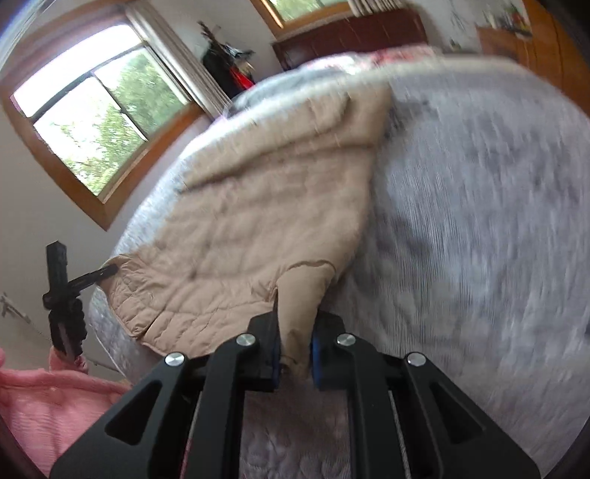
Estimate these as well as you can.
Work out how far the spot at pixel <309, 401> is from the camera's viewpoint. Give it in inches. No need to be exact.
6 in
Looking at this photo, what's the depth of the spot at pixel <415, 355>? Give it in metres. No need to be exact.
0.07 m
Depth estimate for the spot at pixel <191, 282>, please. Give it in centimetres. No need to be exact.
27 cm
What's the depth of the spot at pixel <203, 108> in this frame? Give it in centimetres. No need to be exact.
184 cm
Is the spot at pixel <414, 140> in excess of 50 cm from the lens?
No
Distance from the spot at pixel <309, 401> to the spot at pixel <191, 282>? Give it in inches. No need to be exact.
8 in
